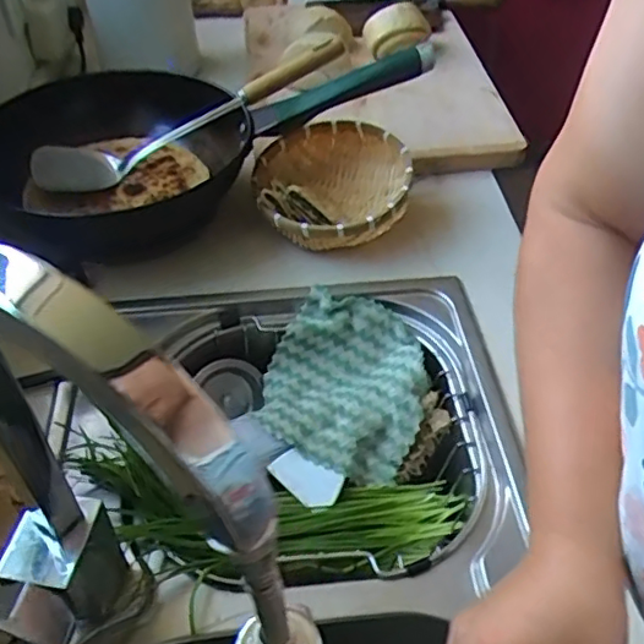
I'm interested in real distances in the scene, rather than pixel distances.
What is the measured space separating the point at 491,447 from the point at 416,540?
10.2 cm

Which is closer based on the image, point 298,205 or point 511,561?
point 511,561

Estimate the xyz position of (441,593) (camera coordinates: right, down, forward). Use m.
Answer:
(0.089, 0.202, 0.510)

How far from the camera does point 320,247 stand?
0.722 m

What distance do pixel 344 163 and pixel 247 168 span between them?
0.113 m

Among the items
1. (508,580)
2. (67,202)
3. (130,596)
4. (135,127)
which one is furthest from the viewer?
(135,127)

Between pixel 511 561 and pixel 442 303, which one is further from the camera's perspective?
pixel 442 303

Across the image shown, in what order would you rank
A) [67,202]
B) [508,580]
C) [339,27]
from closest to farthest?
[508,580] → [67,202] → [339,27]

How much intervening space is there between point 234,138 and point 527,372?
0.562 m

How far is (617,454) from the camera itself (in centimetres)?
34.4

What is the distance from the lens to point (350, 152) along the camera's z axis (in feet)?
2.595

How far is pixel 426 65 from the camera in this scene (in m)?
0.746

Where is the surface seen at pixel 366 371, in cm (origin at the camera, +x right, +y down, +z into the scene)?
(4.4, 4.9, 67.9)

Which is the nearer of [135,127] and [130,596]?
[130,596]

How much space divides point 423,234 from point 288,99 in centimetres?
22.7

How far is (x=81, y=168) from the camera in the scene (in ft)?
2.527

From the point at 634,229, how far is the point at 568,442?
114 millimetres

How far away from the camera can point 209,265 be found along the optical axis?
82.3 centimetres

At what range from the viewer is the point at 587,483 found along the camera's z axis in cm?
34.6

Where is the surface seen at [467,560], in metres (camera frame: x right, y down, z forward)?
(0.111, 0.181, 0.521)

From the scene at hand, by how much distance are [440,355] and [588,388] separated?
0.301 metres

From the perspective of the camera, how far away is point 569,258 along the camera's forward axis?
37.6cm

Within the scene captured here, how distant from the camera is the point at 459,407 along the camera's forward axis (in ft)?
2.056
